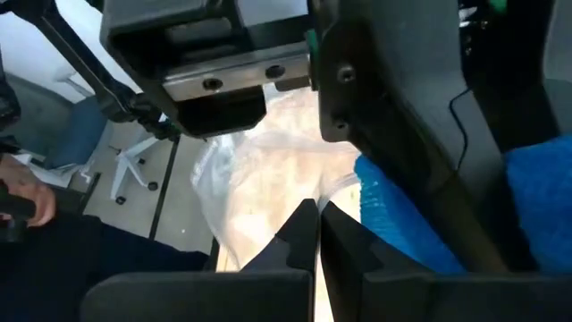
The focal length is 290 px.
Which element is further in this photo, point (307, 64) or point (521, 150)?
point (307, 64)

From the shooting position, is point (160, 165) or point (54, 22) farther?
point (160, 165)

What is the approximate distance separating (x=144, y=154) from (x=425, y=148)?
2456 mm

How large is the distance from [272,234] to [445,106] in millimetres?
411

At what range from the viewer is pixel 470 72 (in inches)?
3.26

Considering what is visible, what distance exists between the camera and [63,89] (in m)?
1.969

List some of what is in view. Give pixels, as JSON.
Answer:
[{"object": "clear bag", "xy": [323, 193]}]

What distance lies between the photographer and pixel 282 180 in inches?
19.00

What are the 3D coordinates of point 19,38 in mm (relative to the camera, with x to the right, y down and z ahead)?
(-1709, -774, 1796)

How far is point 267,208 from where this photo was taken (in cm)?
47.5

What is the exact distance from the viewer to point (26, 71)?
1.919 m

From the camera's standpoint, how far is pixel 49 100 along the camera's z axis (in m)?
1.954

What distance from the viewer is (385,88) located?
0.224ft

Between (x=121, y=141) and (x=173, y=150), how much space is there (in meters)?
0.583

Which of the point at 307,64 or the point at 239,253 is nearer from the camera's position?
the point at 307,64

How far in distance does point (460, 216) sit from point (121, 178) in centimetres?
241.8

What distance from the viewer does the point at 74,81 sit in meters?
1.901

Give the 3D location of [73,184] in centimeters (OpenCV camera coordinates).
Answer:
(-184.1, 18.5, 241.1)
